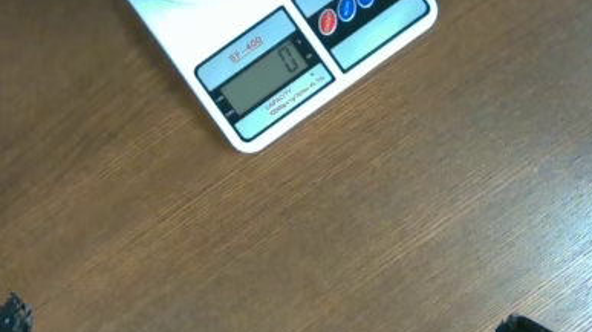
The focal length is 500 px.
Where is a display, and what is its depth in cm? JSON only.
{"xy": [280, 63], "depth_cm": 30.1}
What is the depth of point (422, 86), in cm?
31.5
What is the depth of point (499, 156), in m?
0.310
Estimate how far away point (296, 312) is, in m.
0.305
